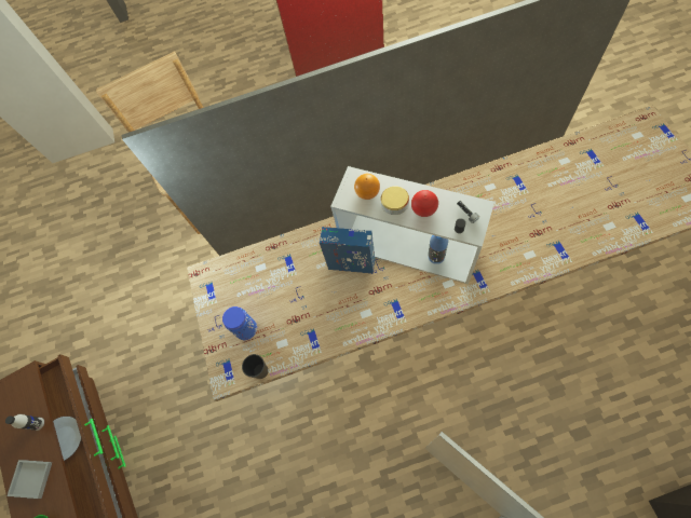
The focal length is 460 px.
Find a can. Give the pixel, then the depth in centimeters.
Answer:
[394, 200], 136.8 centimeters

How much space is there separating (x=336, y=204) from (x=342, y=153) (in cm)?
63.3

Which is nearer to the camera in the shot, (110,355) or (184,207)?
(184,207)

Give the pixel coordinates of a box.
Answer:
(348, 249)

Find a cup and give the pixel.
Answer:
[255, 367]

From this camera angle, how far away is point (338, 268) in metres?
1.633

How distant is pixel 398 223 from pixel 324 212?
101.6cm

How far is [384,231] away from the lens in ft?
5.536

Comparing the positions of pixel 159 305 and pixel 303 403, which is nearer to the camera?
pixel 303 403

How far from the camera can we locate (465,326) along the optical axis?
7.868 feet

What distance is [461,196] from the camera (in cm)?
138.9

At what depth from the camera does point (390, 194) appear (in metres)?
1.378

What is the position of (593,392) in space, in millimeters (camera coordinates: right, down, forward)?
(1182, 636, 2201)

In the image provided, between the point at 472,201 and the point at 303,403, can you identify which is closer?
the point at 472,201

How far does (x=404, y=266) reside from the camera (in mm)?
1633

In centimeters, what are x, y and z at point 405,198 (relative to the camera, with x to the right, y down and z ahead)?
(17.8, -18.1, 136.8)

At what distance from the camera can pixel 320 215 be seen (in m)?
2.358

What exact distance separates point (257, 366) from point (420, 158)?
1.259 metres

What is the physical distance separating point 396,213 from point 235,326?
0.615m

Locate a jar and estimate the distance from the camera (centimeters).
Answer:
(240,323), 146.2 centimeters

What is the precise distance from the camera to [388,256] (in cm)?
164.4
